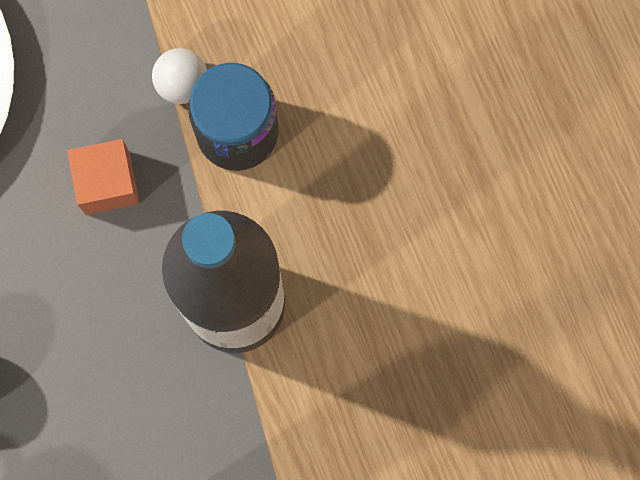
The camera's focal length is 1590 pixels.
From the camera's viewpoint, is the spot at (198,85) closer in than the bottle at (225,280)? Answer: No.
From the camera's viewpoint, is the block at (103,177) closer in than the spot at (219,283)? Answer: No.
From the camera's viewpoint, is the spot at (169,283) closer in than the ball at (177,74)? Answer: Yes.
distance from camera to the spot at (164,89)? [cm] Answer: 120.9
What's the distance between the ball at (177,74) and the spot at (164,89)? [cm] Answer: 1.7
What is the distance between the camera and the jar at (234,116)? [cm] Answer: 114.4
How far off is the spot at (133,205) from whoever took this picture? [cm] Answer: 122.9
what is distance of the spot at (239,135) to the camera
[cm] Answer: 114.1
